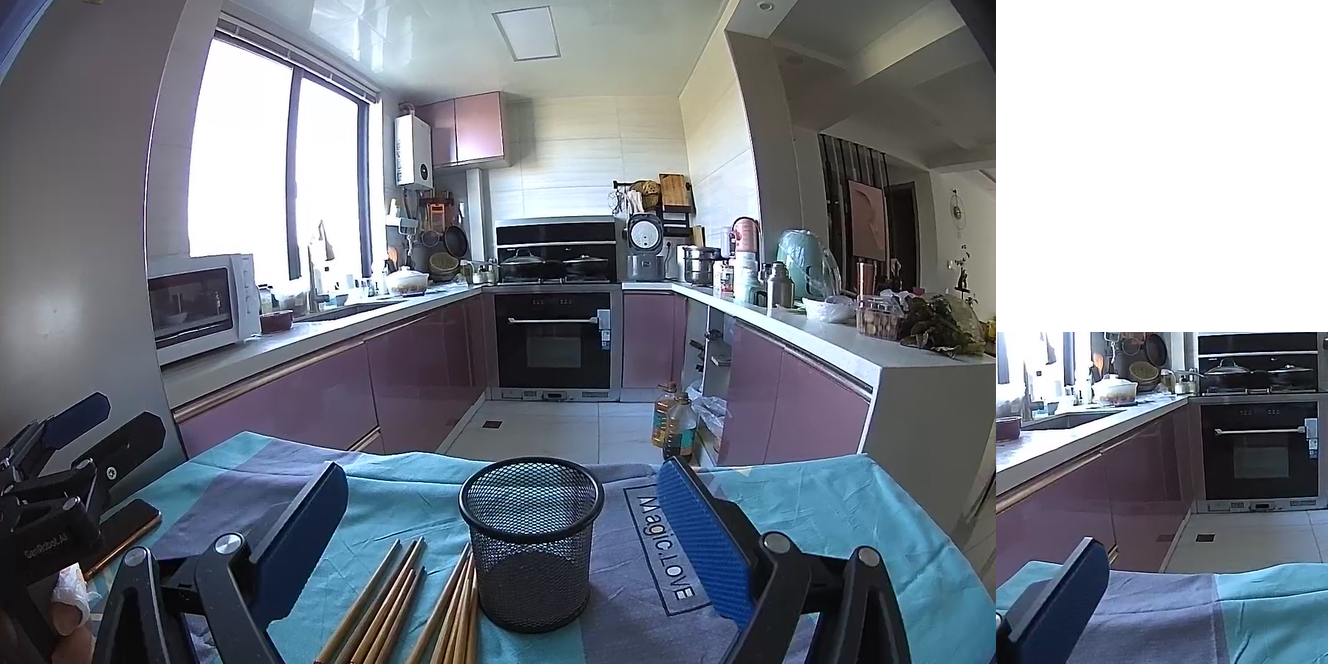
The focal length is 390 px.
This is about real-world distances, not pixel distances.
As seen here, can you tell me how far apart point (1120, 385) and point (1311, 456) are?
1.334 m

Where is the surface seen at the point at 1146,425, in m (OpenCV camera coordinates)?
(-0.073, -0.317, 1.707)

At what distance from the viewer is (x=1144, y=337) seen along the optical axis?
290.5 cm

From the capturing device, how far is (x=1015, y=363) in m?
1.772

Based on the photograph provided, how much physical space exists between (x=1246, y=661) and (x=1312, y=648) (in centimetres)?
6.0

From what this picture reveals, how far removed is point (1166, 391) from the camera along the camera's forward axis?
2.857m

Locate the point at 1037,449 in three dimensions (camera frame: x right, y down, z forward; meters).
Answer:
(-0.304, -0.104, 0.897)

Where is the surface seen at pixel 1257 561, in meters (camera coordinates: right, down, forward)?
(0.487, 0.347, 1.993)

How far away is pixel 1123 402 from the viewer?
84.14 inches

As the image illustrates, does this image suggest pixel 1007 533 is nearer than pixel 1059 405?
Yes

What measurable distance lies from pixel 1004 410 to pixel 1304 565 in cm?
136.0

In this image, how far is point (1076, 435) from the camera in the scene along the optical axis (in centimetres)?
108.6

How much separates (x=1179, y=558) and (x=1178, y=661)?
71.96 inches

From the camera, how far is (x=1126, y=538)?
1.392 m

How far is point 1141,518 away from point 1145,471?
218mm

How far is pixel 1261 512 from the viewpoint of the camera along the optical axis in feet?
8.655

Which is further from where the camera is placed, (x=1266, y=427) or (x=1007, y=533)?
(x=1266, y=427)

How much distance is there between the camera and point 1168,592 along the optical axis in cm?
43.2

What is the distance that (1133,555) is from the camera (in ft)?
4.853

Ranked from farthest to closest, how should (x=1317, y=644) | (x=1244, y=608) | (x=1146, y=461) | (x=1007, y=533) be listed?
1. (x=1146, y=461)
2. (x=1007, y=533)
3. (x=1244, y=608)
4. (x=1317, y=644)

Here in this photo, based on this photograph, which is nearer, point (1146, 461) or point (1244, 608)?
point (1244, 608)

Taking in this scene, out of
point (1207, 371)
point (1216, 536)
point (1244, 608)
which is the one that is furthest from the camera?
point (1207, 371)

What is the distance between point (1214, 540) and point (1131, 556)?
38.59 inches
